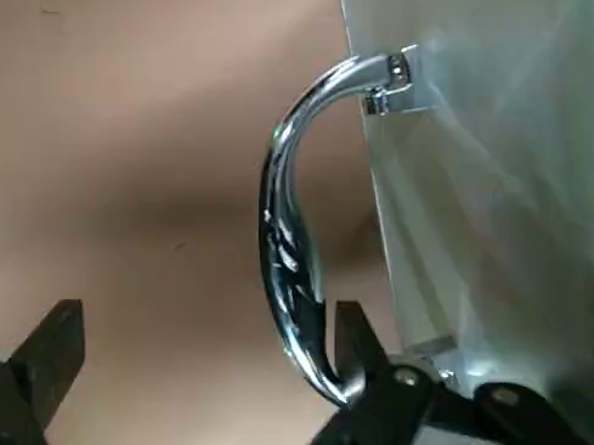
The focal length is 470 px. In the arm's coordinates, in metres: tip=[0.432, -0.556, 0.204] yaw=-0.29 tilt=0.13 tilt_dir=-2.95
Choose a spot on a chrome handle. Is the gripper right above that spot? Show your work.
Chrome handle: pixel (292, 277)
Going straight down, the gripper lands at: (261, 177)
Error right in the image ≈ 0.026 m
Error up in the image ≈ 0.014 m (measured in the arm's xy plane; from this camera angle, the point appears below the landing spot)
Image right, in the arm's axes = (cos(yaw), sin(yaw)) = (cos(-0.29), sin(-0.29)) = (0.958, -0.286)
Image up, in the arm's axes = (-sin(yaw), cos(yaw)) = (0.286, 0.958)
Move = error right · image right + error up · image up = 0.026 · (0.958, -0.286) + 0.014 · (0.286, 0.958) = (0.029, 0.006) m
Goal = tip + move = (0.432, -0.556) + (0.029, 0.006) = (0.461, -0.550) m
Length of the move = √(0.029² + 0.006²) = 0.030 m
Lined up (within 0.02 m)? 0.030 ≥ 0.02, so no
